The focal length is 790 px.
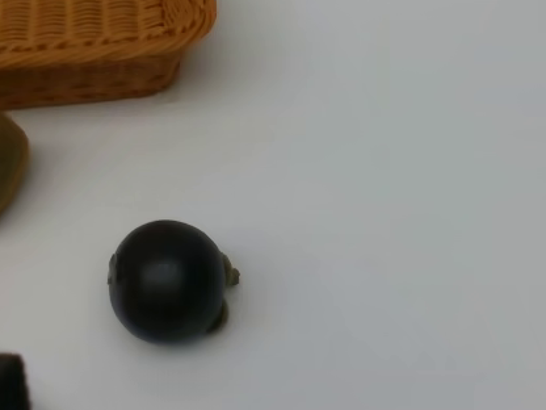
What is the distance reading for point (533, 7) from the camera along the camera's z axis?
0.613 m

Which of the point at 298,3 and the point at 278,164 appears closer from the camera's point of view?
the point at 278,164

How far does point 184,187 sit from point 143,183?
1.01 inches

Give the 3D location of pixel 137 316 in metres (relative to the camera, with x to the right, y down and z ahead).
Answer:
(-0.067, 0.054, 0.394)

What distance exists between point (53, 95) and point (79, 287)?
5.70 inches

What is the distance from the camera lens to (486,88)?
0.553m

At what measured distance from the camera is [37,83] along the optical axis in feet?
1.678

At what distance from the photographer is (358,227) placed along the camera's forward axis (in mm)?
474

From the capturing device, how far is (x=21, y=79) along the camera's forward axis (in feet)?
1.659

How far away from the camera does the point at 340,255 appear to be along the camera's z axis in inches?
18.17

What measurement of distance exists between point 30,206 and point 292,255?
0.163 meters

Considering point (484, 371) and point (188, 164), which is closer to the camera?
point (484, 371)

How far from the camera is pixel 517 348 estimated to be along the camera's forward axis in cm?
42.0

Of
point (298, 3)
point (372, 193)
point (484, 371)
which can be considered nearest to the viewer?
point (484, 371)

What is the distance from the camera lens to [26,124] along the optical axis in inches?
21.05

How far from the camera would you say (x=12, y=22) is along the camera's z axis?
58.6 centimetres

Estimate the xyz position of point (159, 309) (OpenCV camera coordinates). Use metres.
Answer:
(-0.055, 0.051, 0.390)

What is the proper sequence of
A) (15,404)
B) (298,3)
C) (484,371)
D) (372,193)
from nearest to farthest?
(15,404)
(484,371)
(372,193)
(298,3)

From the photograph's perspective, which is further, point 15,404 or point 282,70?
point 282,70

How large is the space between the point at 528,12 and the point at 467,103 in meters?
0.121

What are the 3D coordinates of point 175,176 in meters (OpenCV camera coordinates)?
(-0.062, -0.018, 0.503)

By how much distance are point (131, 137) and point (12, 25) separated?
5.53 inches

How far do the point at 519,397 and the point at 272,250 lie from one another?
0.157 m
